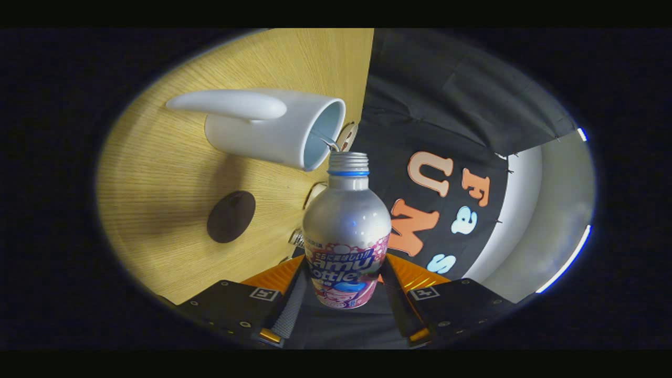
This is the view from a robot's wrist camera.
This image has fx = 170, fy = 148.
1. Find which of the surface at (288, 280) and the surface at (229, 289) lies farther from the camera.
surface at (288, 280)
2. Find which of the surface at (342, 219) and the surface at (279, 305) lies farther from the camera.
surface at (342, 219)
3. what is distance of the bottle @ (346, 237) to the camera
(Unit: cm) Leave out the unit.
10.0
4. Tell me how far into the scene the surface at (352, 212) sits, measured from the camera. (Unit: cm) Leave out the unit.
10.3
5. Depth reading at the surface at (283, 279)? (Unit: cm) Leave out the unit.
9.7
